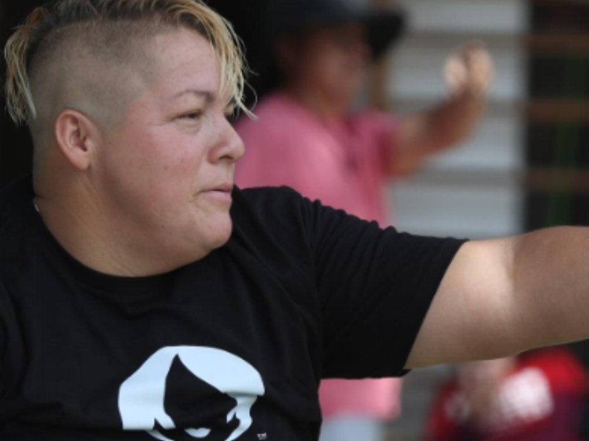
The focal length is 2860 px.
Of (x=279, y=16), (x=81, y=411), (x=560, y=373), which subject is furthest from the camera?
(x=560, y=373)

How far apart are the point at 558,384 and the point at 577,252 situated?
19.4ft

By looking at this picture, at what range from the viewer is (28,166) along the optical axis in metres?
11.6

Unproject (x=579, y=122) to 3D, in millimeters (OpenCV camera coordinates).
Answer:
(1184, -409, 11894)

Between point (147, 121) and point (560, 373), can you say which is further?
point (560, 373)

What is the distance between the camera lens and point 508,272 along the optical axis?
4.45 meters

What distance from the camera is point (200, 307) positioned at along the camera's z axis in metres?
4.40

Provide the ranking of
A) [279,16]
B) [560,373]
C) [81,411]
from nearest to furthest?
[81,411] < [279,16] < [560,373]

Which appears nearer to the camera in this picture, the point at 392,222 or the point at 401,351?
the point at 401,351

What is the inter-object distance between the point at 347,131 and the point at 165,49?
412 cm

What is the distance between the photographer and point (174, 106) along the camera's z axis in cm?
437

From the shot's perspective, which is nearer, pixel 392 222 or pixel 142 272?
pixel 142 272

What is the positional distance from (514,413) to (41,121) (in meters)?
5.70

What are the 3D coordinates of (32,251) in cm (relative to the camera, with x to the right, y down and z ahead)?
(-40, 5, 438)

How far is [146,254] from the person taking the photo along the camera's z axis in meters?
4.43

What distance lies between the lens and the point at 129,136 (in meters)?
4.38

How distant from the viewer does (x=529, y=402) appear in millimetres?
10086

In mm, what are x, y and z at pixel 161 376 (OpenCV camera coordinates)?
(-197, 231, 4229)

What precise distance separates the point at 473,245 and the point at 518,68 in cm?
708

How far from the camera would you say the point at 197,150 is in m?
4.37

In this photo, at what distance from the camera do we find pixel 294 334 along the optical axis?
445cm

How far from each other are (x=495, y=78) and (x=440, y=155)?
0.40 m

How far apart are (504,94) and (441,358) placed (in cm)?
709
